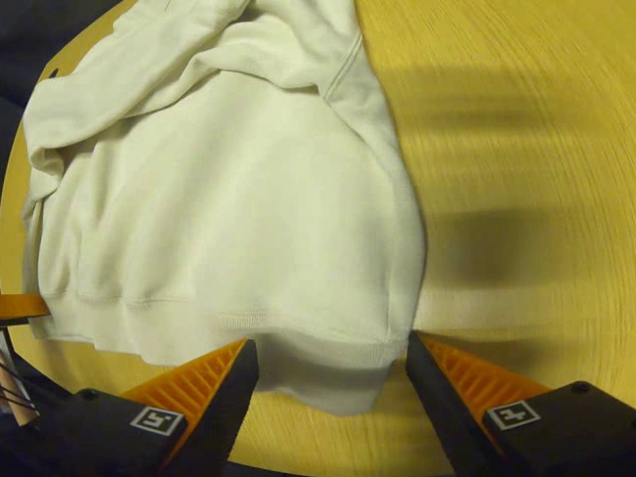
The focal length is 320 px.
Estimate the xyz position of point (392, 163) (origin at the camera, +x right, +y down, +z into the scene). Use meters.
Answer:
(0.038, -0.043, 0.152)

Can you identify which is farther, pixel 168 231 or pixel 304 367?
pixel 168 231

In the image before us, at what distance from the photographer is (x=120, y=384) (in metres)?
0.208

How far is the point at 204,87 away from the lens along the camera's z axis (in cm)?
19.8

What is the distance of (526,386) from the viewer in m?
0.086

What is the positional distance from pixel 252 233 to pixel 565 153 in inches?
7.26

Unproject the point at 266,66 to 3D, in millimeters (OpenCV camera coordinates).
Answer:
(-35, -124, 172)

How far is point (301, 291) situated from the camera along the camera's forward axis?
0.154 meters

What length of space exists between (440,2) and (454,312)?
248 mm

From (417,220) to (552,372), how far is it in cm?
12.6

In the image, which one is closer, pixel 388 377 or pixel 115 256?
pixel 388 377

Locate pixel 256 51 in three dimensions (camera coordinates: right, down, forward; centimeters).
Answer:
(-4.4, -14.1, 17.3)

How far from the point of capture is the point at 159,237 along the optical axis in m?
0.182

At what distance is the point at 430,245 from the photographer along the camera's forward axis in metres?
0.150

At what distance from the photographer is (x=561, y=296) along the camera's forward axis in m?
0.124

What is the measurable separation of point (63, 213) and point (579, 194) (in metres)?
0.407

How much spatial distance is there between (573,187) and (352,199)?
12.6 cm

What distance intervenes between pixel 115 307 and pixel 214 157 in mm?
146

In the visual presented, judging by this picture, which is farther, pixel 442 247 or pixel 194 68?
pixel 194 68

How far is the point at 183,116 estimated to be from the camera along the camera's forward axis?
202 mm

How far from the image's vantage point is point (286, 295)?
15.6 centimetres
